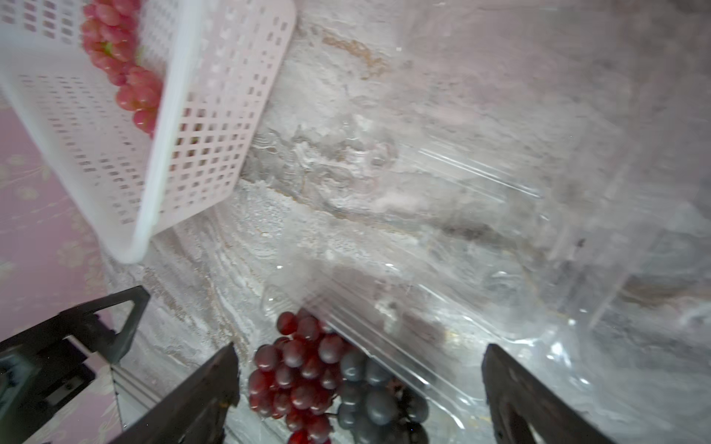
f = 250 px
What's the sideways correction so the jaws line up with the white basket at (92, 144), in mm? left by 287
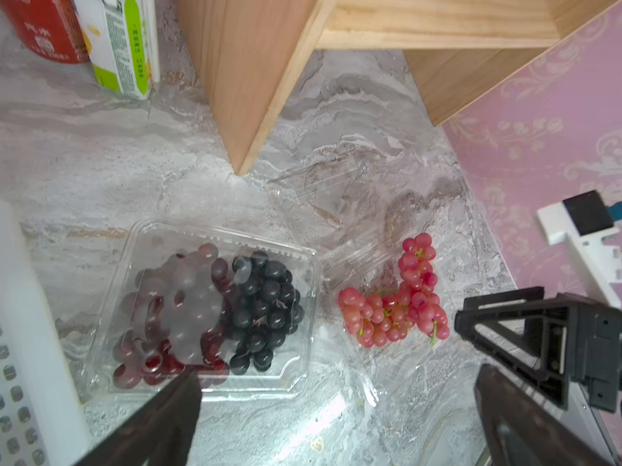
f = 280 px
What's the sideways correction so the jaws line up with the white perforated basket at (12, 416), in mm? left by 246
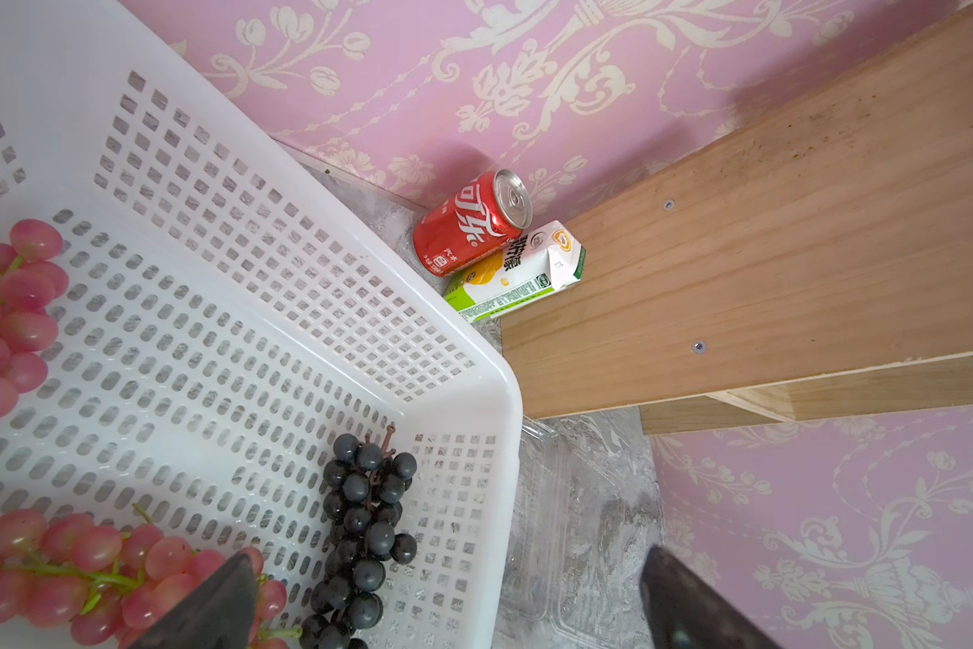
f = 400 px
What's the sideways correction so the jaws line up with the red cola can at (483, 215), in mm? right by 30
